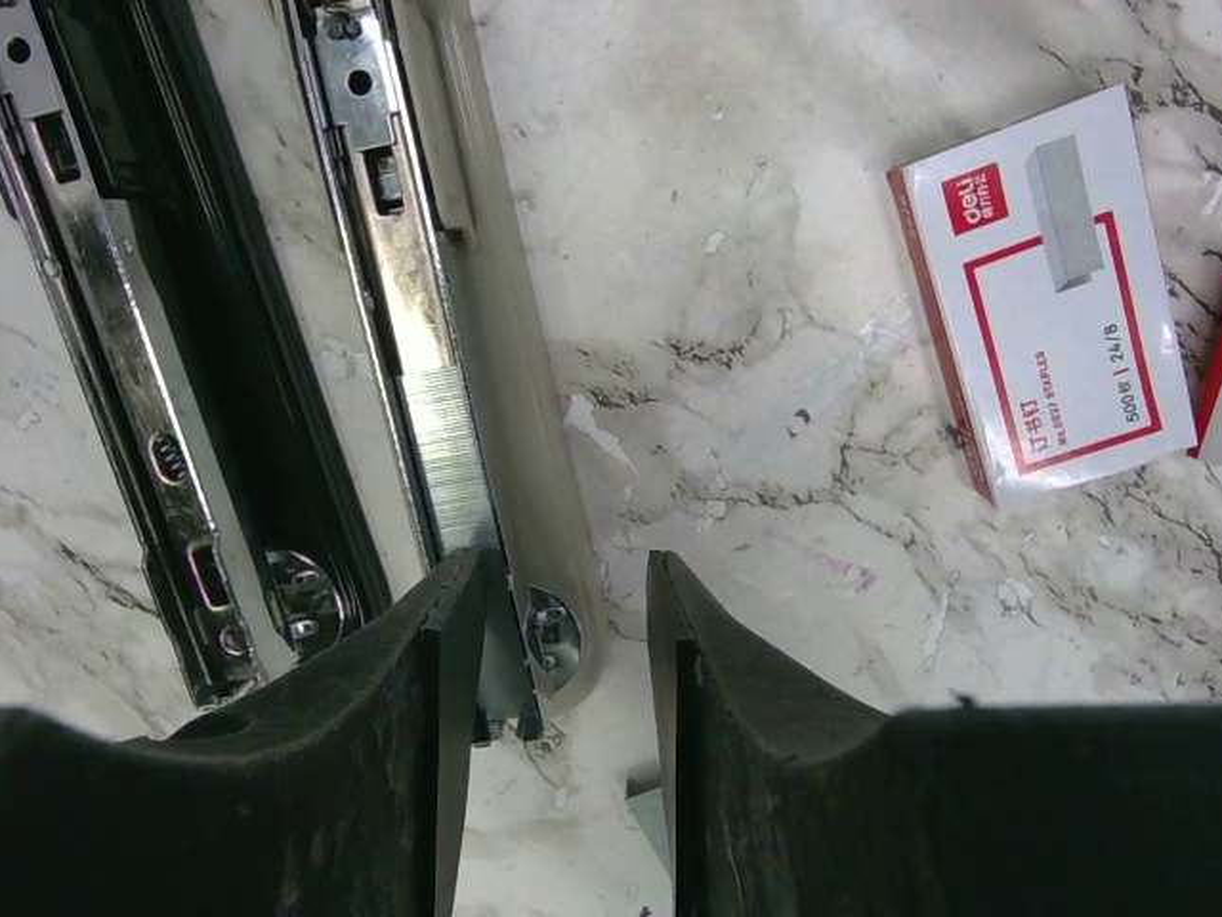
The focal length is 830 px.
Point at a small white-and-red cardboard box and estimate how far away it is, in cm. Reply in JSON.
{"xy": [1024, 209], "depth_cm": 14.7}
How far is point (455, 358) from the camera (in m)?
0.14
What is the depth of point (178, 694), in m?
0.20
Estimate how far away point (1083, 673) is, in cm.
18.2
